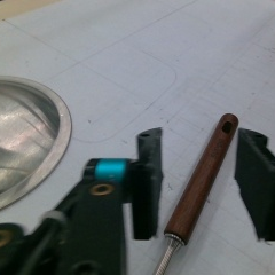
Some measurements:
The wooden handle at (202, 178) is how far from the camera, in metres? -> 0.185 metres
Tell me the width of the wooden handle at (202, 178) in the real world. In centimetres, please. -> 1.6 centimetres
